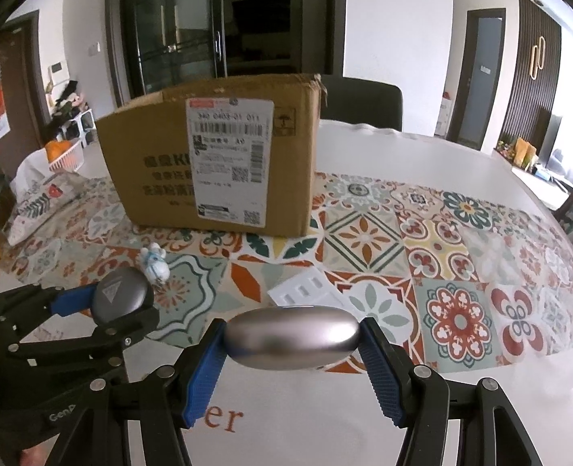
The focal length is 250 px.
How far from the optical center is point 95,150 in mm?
615

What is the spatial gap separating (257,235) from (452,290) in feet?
0.716

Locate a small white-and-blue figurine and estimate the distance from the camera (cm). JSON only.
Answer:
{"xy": [156, 264], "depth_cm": 20.9}

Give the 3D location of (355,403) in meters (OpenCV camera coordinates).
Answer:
(0.049, 0.119, 0.141)

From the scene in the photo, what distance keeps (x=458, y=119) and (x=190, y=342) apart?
396.1cm

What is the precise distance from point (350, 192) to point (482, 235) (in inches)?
8.04

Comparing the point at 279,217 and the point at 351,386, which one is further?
the point at 279,217

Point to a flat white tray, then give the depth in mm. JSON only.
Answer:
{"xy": [310, 293], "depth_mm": 195}

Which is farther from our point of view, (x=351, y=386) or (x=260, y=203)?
(x=260, y=203)

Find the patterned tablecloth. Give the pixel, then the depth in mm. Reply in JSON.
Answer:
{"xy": [451, 262], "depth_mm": 236}

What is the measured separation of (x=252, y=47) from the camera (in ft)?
8.090

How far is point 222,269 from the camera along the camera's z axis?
237 mm

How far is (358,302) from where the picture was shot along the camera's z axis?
0.675 feet

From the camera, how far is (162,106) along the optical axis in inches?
7.03

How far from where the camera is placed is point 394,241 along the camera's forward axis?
0.263 metres

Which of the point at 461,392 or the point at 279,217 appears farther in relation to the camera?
the point at 279,217

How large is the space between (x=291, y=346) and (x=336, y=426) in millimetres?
97

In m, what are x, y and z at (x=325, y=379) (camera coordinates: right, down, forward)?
(0.028, 0.106, 0.156)

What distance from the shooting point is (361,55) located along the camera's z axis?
3.509 ft

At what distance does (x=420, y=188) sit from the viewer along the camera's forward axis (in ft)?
1.164
